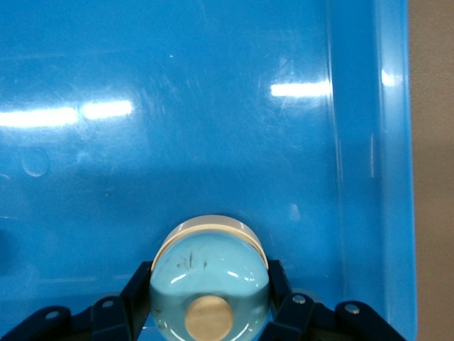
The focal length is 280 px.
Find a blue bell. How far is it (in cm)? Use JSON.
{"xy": [210, 285], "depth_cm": 11.6}
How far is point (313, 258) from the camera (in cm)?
16.0
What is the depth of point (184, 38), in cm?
14.9
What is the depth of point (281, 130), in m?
0.152
